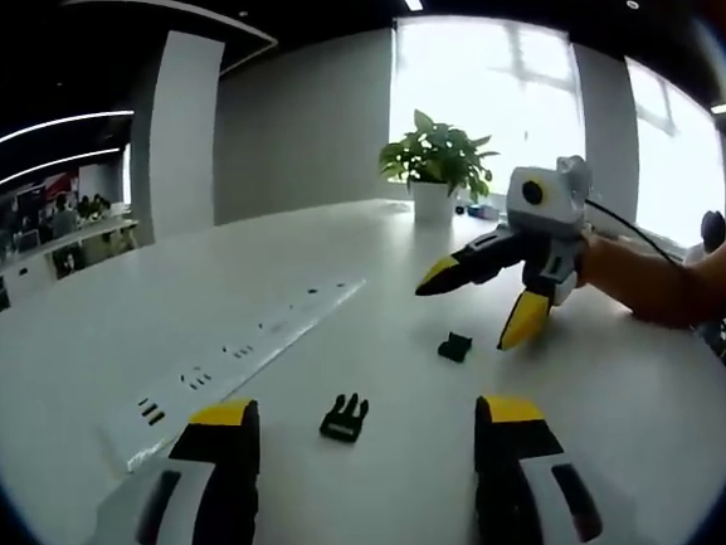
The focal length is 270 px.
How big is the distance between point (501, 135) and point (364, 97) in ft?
4.204

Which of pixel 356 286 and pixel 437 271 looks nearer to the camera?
pixel 437 271

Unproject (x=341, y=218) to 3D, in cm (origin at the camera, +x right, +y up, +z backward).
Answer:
(-6.6, 16.7, -80.8)

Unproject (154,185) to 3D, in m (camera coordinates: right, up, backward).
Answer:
(-1.743, 0.741, -1.635)

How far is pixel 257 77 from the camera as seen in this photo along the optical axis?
2.363 meters

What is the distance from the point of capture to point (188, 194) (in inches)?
78.17

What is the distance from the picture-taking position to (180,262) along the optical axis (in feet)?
1.260

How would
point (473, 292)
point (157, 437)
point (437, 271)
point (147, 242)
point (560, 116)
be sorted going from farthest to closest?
point (147, 242) > point (560, 116) > point (473, 292) > point (437, 271) > point (157, 437)

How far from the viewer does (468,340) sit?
0.642 ft

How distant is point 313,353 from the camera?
0.188 meters

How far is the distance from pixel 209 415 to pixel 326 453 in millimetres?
61

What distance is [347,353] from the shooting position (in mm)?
190

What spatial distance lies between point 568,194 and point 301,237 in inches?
19.55

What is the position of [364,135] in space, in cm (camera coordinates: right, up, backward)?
(1.5, 126.1, -222.3)

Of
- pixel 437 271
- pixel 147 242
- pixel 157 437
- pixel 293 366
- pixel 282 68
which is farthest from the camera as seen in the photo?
pixel 282 68

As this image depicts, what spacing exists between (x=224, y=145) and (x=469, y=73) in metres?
2.919

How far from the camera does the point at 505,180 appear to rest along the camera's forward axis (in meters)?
1.947

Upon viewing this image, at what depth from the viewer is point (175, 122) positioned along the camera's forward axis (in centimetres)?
160.9

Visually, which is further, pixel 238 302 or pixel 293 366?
pixel 238 302

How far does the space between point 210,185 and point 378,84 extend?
1853mm

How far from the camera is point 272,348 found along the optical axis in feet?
0.623

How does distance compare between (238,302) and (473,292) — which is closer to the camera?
(238,302)

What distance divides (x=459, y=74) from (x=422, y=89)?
396mm
